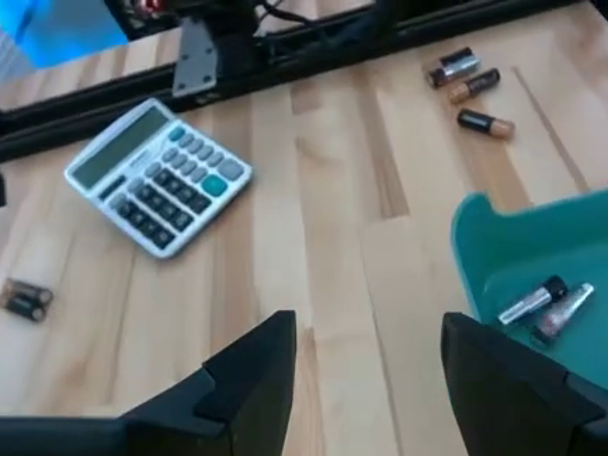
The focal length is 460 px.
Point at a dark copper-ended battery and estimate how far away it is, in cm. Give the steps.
Position in the image: (459, 63)
Endpoints: (427, 78), (476, 56)
Apparent size = √((476 - 427)² + (78 - 56)²) = 54 px
True size ≈ 5.0 cm
Depth = focal length × true size / apparent size = 460 × 5.0 / 54 = 42.6 cm
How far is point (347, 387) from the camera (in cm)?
30.3
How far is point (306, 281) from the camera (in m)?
0.36
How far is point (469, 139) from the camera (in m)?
0.40
